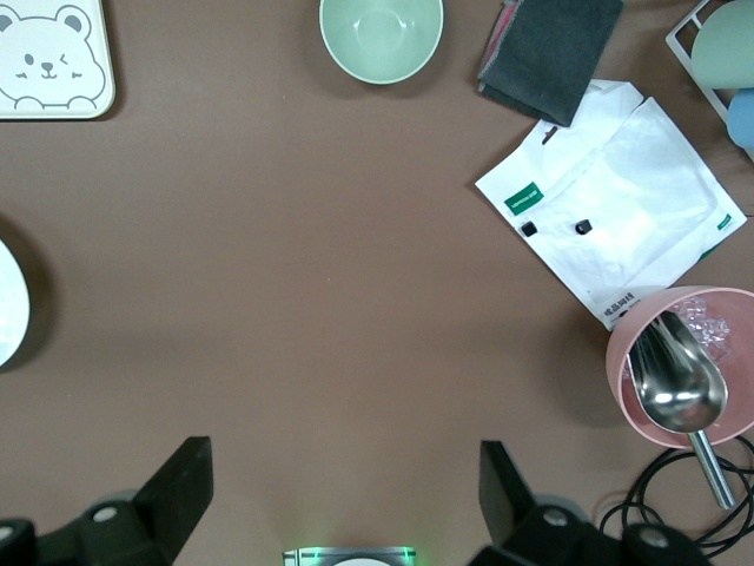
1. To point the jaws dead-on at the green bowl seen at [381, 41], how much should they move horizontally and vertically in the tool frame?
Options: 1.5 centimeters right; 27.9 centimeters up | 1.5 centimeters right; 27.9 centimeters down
1.5 centimeters right; 27.9 centimeters up
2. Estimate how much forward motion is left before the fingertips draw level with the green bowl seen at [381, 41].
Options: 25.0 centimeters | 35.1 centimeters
35.1 centimeters
